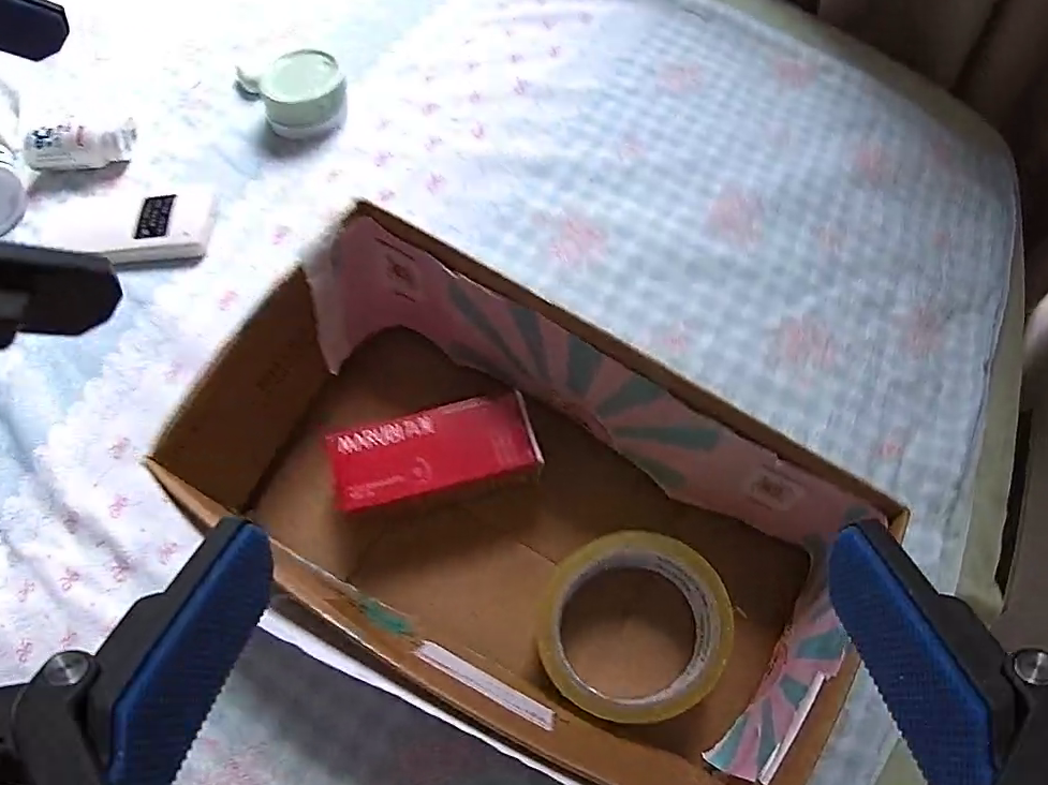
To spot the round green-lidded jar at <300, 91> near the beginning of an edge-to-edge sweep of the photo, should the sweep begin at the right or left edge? Left.
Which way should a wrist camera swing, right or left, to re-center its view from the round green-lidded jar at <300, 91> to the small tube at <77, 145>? Left.
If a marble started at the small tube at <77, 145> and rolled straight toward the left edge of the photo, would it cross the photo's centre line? No.
